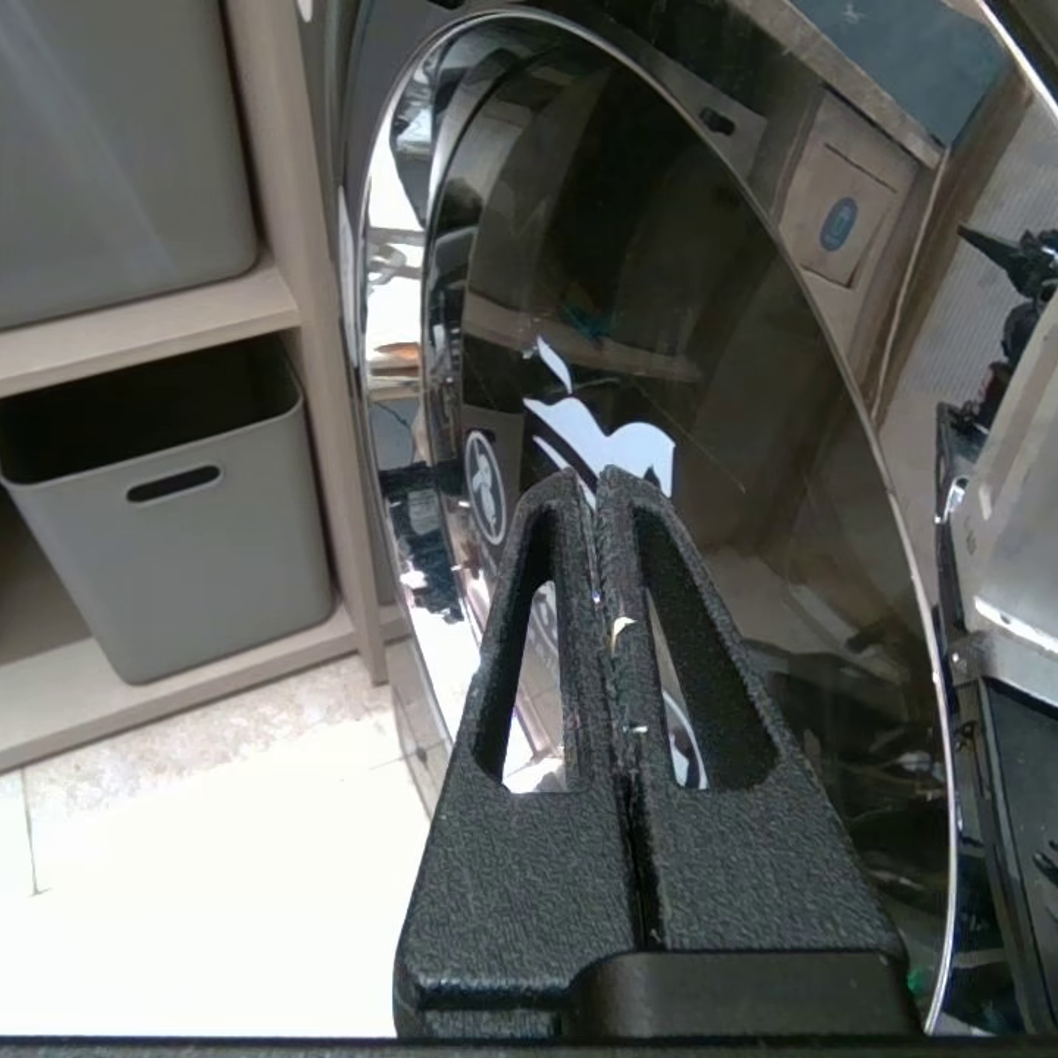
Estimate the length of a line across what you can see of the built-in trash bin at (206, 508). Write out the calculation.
Real span ≈ 23.7 cm
Edge pixels: (43, 548), (314, 482)
Apparent span = √((314 − 43)² + (548 − 482)²) = 279 px
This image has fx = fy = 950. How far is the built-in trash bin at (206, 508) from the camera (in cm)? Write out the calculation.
Distance from the camera = focal length × real span / apparent span = 950 × 23.7 / 279 = 80.7 cm
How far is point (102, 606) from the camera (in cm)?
87.7
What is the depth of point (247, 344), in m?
1.00
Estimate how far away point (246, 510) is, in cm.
86.8
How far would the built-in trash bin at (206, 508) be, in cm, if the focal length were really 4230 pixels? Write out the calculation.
Distance from the camera = focal length × real span / apparent span = 4230 × 23.7 / 279 = 359.3 cm
